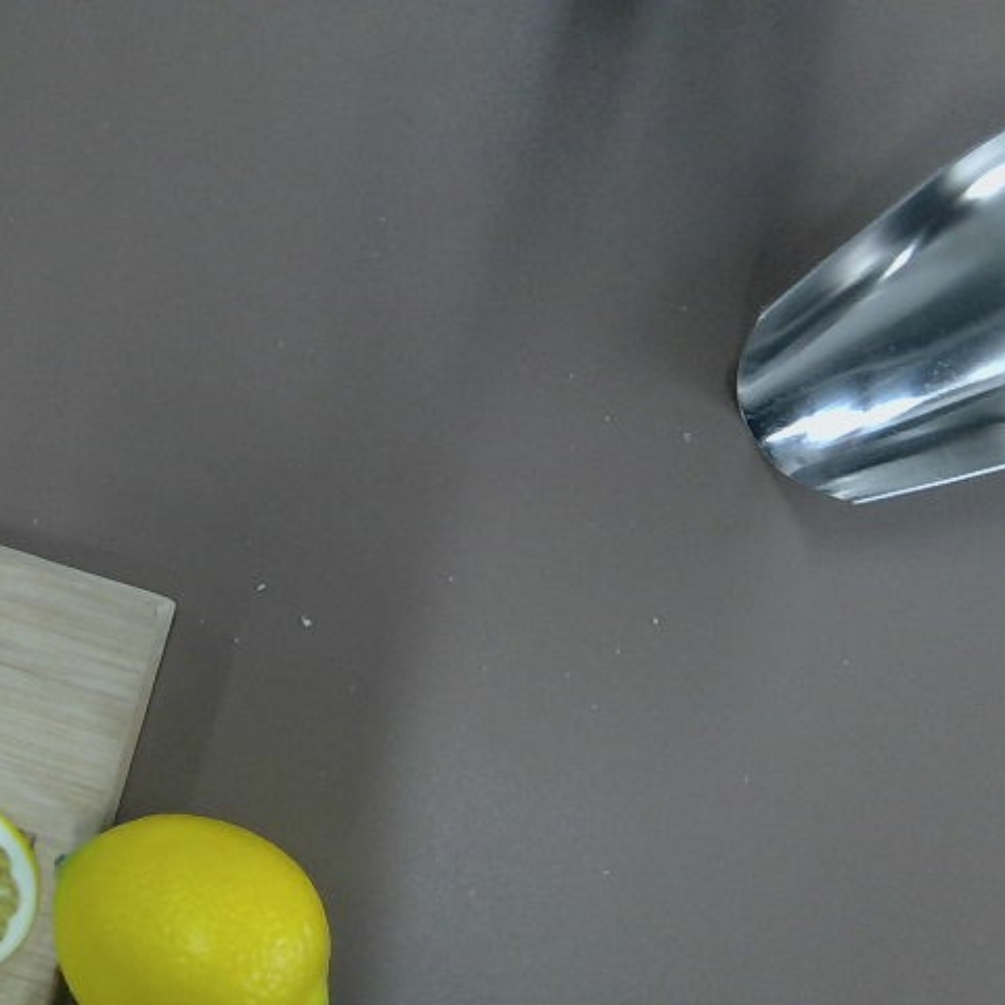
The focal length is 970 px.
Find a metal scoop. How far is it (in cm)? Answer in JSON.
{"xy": [955, 315], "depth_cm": 30.2}
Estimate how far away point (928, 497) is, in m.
0.326
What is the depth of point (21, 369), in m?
0.333
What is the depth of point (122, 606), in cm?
31.9
